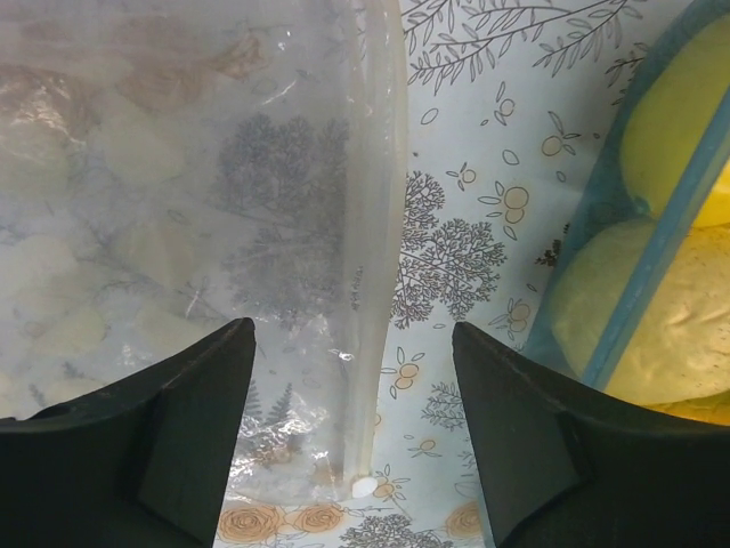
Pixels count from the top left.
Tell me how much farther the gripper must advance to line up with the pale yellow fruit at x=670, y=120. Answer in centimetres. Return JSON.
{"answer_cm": 4}
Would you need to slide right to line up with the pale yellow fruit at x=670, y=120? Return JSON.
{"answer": true}
